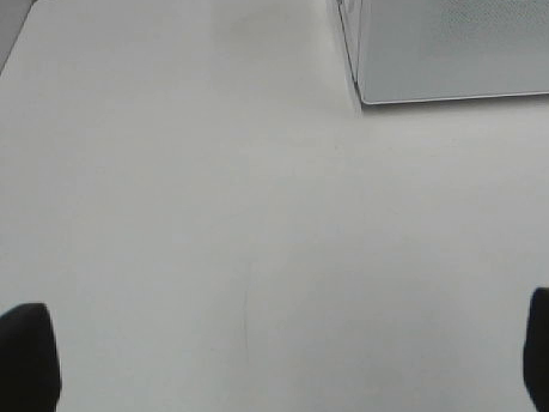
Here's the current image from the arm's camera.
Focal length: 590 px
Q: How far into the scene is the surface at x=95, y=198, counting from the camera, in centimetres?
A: About 48.9 centimetres from the camera.
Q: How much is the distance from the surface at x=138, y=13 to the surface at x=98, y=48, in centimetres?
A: roughly 7.1 centimetres
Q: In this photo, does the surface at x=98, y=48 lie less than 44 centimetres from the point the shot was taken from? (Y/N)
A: N.
